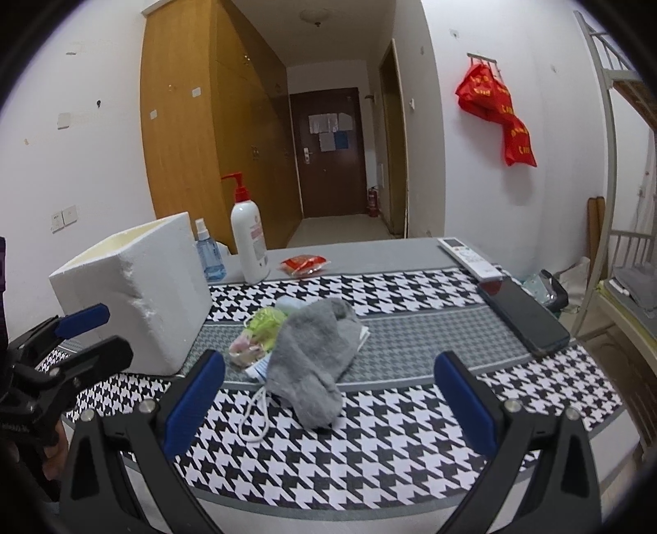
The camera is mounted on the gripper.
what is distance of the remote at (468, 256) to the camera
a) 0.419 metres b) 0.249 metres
a) 0.419 metres
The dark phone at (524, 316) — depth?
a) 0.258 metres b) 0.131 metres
a) 0.258 metres
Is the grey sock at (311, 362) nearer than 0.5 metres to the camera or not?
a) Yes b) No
a) Yes
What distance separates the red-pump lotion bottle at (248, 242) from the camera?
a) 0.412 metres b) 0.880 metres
a) 0.412 metres
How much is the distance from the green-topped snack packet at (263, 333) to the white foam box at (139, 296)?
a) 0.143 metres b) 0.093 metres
a) 0.143 metres
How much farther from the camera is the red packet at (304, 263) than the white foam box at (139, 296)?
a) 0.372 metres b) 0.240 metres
b) 0.240 metres
